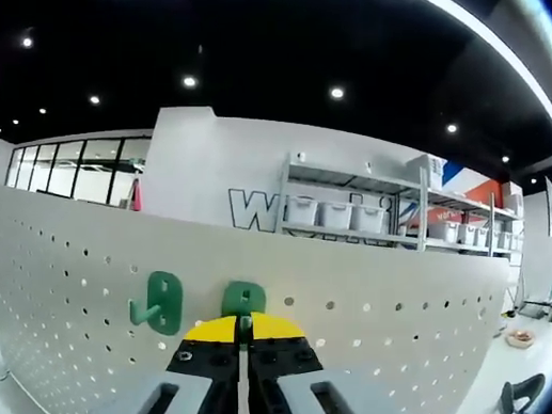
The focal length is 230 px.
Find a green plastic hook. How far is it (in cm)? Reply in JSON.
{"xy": [243, 299], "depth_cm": 12.6}
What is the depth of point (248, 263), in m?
0.129
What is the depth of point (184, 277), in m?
0.132
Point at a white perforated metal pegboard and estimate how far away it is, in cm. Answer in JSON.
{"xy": [60, 288], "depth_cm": 14.4}
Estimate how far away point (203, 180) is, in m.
2.537
